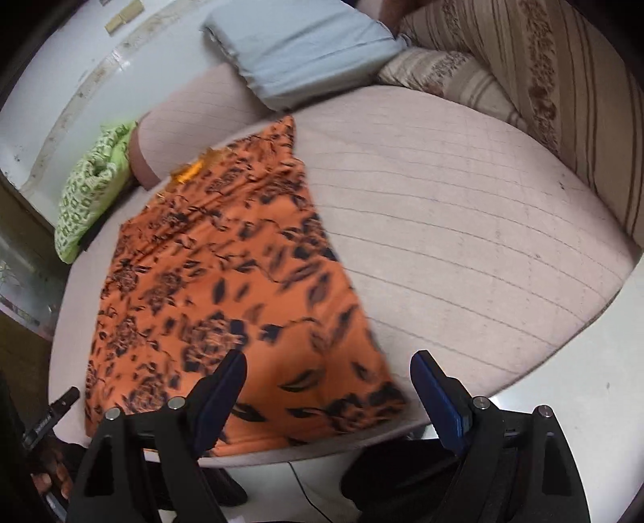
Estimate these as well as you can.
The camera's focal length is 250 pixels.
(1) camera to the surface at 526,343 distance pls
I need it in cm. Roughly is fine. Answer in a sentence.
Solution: The surface at 526,343 sits 13 cm from the camera.
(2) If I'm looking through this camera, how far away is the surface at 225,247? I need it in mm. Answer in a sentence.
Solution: Seen from the camera, the surface at 225,247 lies at a depth of 272 mm.
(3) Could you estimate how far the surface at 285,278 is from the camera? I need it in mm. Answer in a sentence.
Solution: In this image, the depth of the surface at 285,278 is roughly 218 mm.
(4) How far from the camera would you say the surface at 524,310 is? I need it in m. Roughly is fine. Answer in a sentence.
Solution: The camera is separated from the surface at 524,310 by 0.14 m.
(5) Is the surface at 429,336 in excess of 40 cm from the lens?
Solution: no
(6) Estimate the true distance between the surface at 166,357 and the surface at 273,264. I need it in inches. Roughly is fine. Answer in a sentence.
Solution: Measured in 3D, the distance from the surface at 166,357 to the surface at 273,264 is 6 in.
